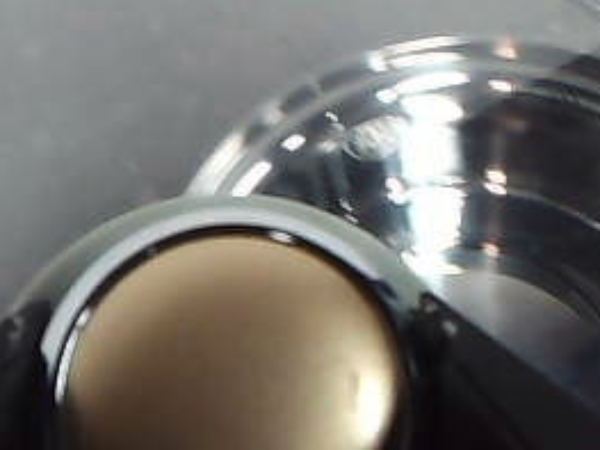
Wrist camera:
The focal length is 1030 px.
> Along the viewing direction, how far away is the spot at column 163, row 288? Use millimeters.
roughly 109 mm
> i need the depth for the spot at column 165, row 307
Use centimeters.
roughly 10.9 cm
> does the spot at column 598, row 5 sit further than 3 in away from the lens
yep
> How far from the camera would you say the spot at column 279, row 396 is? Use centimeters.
roughly 10.7 cm
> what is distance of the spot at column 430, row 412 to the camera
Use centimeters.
roughly 11.7 cm
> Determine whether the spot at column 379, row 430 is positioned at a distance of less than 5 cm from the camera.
nope
